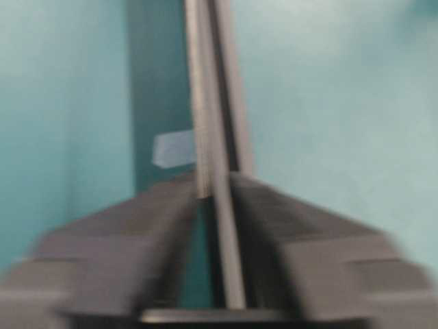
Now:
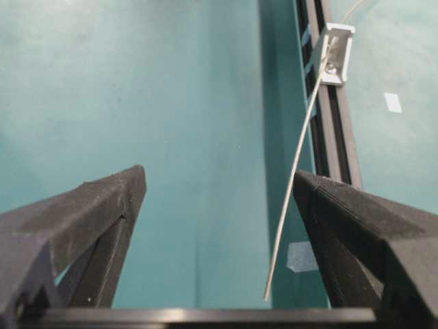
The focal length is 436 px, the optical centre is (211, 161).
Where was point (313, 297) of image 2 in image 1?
hidden
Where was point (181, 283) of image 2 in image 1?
[15, 193]
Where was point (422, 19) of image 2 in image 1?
out of view
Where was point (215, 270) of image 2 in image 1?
[60, 174]
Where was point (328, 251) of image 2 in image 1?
on the gripper
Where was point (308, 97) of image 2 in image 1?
out of view
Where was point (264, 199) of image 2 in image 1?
[124, 86]
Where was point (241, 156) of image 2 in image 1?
[94, 35]
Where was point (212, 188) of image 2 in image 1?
[56, 75]
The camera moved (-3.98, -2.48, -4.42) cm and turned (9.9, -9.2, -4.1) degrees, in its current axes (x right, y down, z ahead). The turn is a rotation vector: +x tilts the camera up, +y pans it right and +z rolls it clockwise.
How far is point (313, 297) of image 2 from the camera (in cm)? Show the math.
In image 1: hidden, so can't triangulate
Estimated depth ~ 24.8 cm
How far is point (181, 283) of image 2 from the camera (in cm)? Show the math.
In image 1: (15, 193)
Lens distortion: small
Corrected for the turn = (15, 193) rotated by (-9.9, 9.2, 4.1) degrees = (86, 255)
Shift in x = 86 - 181 = -95 px
Pixels from centre = 86 - 211 = -125 px
Depth = (focal length * move right - pixels from centre * move ahead) / shift = (436 * (-3.98) - (-125) * (-4.42)) / (-95) = (-1735.28 - 552.5) / (-95) = -2287.78 / (-95) = 24.1 cm
